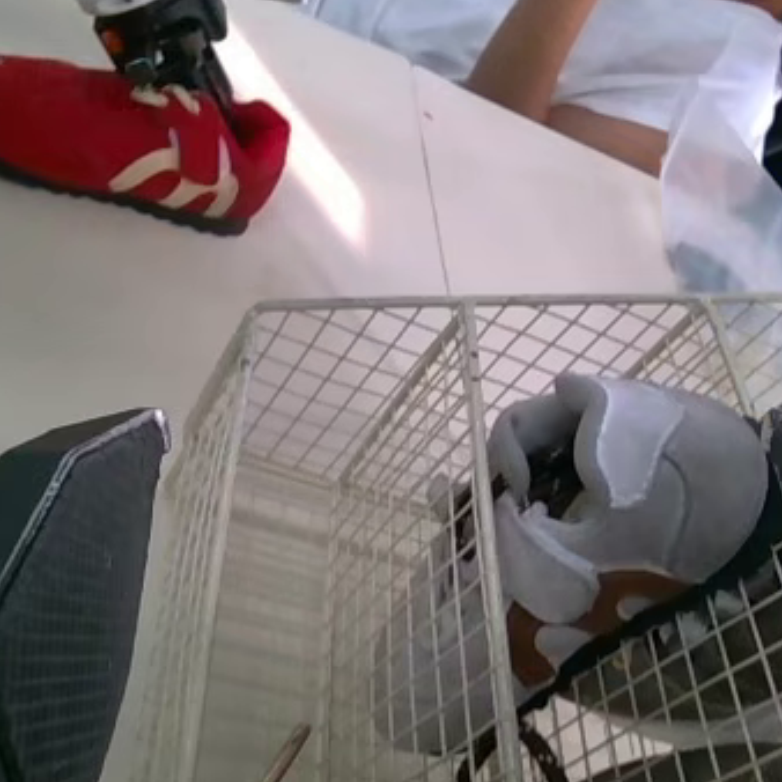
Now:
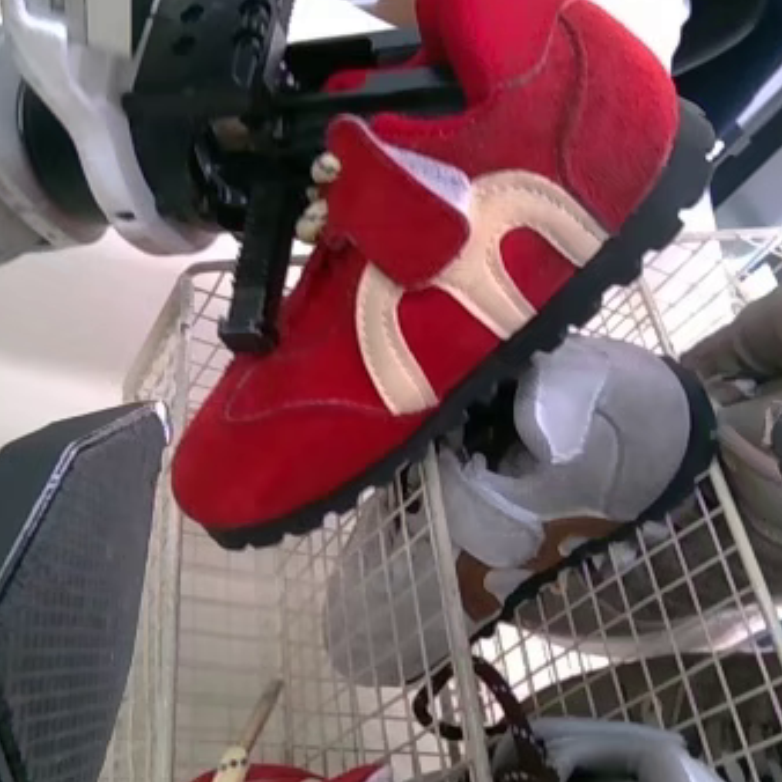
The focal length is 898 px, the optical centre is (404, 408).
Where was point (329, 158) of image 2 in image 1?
moved
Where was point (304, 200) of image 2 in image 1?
moved
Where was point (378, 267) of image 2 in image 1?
moved
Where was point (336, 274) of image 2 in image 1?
moved
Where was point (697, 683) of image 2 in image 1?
[770, 774]
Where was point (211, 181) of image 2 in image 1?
moved
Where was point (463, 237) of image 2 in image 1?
moved
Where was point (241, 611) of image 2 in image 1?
[285, 663]
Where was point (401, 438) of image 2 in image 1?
moved
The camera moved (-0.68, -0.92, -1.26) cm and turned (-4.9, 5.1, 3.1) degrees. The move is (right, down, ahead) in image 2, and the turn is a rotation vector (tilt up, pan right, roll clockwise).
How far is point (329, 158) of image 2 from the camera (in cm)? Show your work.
In image 1: it moved, so can't triangulate
Depth by eye ≈ 18.8 cm
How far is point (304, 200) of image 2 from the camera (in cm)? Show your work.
In image 1: it moved, so can't triangulate
Depth by eye ≈ 21.7 cm
